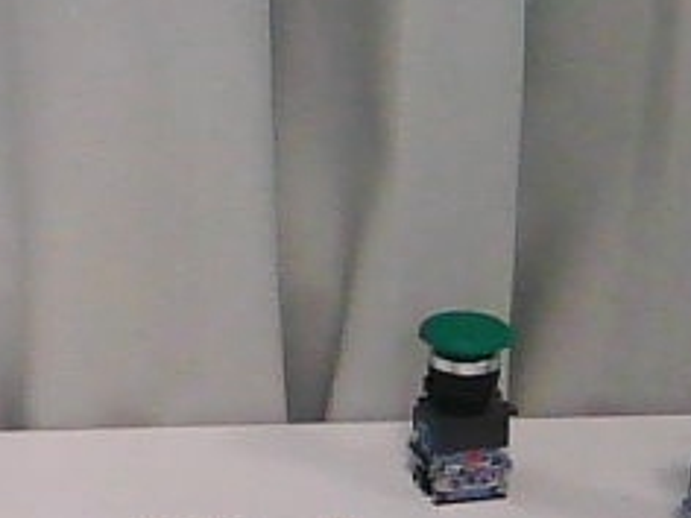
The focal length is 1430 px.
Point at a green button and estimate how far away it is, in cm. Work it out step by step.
Location: (458, 335)
Opposite edges: (420, 336), (513, 336)
Apparent size = 513 - 420 = 93 px
True size ≈ 3.8 cm
Depth = focal length * true size / apparent size = 1430 * 3.8 / 93 = 58.4 cm
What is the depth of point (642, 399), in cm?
68.8
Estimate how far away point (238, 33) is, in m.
0.61
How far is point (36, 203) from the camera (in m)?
0.65
